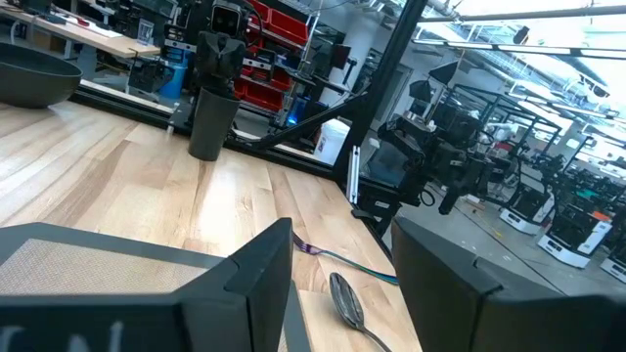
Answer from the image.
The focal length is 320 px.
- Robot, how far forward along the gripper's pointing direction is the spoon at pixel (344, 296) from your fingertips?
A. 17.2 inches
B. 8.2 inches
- B. 8.2 inches
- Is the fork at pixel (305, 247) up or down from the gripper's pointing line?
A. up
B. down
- B. down
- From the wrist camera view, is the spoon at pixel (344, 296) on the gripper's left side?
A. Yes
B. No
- B. No
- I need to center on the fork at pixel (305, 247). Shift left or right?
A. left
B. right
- A. left
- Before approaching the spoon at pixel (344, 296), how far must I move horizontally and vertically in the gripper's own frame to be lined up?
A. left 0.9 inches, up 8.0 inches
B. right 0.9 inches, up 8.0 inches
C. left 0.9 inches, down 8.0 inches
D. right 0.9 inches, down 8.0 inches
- D. right 0.9 inches, down 8.0 inches
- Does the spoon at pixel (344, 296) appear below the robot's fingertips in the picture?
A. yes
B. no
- A. yes
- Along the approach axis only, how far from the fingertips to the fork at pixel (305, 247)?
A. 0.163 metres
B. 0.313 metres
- B. 0.313 metres
